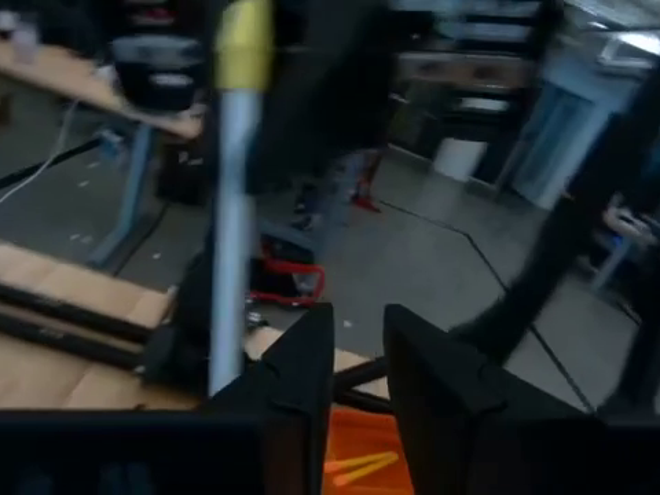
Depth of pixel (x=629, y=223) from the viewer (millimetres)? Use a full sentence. Pixel (x=629, y=223) has a depth from the camera of 4905 mm.
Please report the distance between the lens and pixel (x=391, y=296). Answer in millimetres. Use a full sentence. Pixel (x=391, y=296) sits 3020 mm from the camera.
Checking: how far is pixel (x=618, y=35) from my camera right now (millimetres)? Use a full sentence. From the viewpoint of this photo, pixel (x=618, y=35) is 4918 mm away.
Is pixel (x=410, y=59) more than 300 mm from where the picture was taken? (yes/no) no
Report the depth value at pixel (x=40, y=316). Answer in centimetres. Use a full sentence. In this image, the depth of pixel (x=40, y=316) is roughly 58.6 cm.
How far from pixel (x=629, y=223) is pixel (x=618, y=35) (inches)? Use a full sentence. The direct distance between pixel (x=618, y=35) and pixel (x=629, y=223) works out to 81.9 in.
